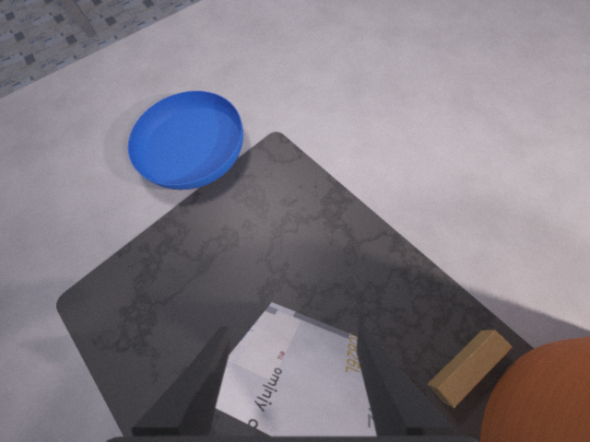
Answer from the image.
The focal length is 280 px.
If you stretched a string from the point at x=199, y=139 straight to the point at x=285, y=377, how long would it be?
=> 31.1 centimeters
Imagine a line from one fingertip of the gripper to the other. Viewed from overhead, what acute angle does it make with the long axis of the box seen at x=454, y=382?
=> 38°
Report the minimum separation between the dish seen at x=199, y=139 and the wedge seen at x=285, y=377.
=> 16.1 centimeters
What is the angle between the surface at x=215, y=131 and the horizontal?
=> 0°
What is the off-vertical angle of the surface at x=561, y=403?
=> 3°
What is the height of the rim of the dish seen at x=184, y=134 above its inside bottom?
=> 2.4 centimeters
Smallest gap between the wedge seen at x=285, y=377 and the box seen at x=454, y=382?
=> 4.6 centimeters
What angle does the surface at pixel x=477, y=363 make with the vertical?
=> 90°
